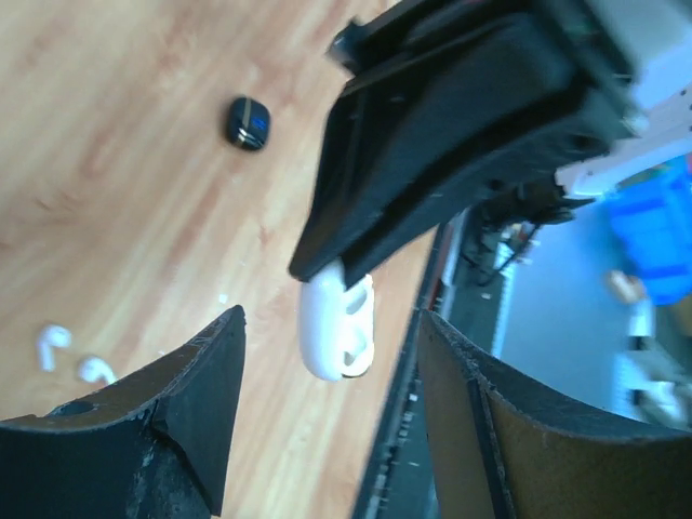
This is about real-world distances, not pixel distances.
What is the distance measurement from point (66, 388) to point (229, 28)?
0.375 m

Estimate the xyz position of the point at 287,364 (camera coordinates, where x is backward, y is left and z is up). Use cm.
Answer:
(-44.5, 5.7, -10.1)

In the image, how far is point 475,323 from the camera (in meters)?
0.625

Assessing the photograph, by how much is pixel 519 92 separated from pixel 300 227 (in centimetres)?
36.4

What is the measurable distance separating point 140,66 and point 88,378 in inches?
10.74

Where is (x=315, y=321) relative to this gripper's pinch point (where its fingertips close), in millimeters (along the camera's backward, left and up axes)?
(-38, 8, -6)

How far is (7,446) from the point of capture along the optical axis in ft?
0.135

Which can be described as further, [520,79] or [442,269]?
[442,269]

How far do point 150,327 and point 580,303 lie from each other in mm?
714

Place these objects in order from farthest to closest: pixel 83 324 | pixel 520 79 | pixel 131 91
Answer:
1. pixel 131 91
2. pixel 83 324
3. pixel 520 79

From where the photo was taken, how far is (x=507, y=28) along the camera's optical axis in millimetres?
125

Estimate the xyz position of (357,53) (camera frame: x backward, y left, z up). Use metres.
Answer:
(-0.187, -0.004, 0.082)

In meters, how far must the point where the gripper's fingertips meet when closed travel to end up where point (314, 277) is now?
0.043

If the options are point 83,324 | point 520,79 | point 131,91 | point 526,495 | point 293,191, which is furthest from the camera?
point 293,191

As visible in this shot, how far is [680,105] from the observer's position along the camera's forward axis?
1.394 ft

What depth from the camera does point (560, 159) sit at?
15.5 cm

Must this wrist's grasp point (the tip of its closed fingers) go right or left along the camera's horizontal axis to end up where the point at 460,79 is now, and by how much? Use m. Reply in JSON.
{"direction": "right", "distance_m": 0.038}

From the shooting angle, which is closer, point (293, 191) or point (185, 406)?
point (185, 406)

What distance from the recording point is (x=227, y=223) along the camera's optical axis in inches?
17.22

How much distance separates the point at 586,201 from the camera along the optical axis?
0.570m

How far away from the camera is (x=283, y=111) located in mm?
505

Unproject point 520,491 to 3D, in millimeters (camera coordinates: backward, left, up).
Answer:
(-68, -26, -34)

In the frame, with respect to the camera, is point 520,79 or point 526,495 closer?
point 526,495

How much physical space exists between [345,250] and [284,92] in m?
0.377

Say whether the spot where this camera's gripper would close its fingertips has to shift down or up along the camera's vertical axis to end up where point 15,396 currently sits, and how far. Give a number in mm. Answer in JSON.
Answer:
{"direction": "down", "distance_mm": 75}

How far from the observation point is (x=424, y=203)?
0.171 meters

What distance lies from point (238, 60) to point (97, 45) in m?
0.136
